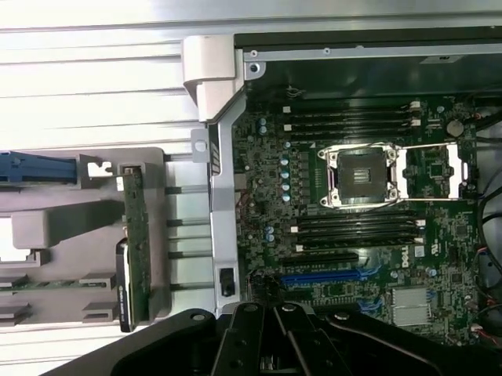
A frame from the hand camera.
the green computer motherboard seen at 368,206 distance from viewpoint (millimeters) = 361
